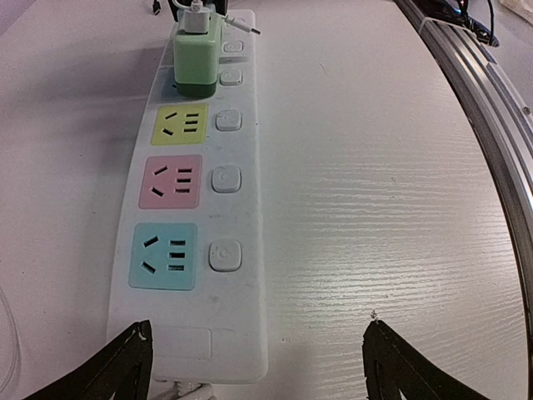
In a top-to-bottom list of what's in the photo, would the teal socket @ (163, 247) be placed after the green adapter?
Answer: yes
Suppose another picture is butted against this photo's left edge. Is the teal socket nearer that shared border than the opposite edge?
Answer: yes
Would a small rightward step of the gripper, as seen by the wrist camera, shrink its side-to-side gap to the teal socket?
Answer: no
